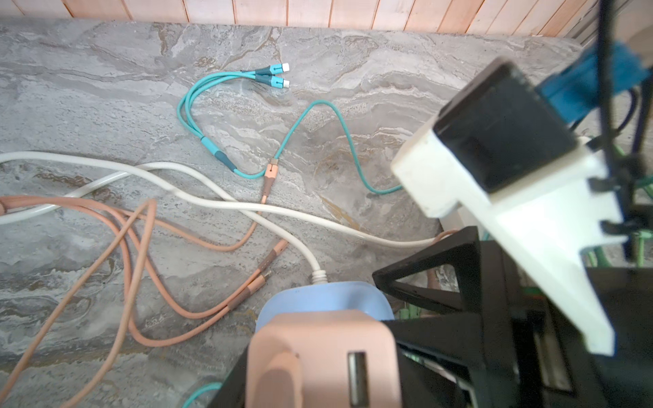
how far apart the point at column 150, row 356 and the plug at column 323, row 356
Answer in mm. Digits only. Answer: 163
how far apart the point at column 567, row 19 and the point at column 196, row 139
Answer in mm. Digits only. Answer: 747
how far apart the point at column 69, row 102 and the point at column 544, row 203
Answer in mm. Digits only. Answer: 368
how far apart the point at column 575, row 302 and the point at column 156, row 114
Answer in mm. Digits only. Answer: 322
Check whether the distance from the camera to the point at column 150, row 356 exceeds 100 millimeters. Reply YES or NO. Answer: YES
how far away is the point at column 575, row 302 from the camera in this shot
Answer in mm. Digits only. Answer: 72
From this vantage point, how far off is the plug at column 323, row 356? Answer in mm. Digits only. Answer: 62
